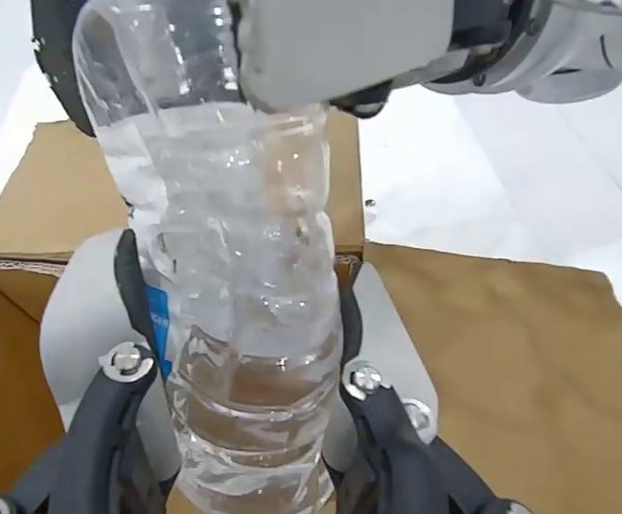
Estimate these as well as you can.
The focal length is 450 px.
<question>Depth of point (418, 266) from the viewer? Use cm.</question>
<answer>~22.1 centimeters.</answer>
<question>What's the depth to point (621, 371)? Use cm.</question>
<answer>~19.3 centimeters.</answer>
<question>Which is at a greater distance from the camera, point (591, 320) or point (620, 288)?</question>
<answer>Point (620, 288).</answer>
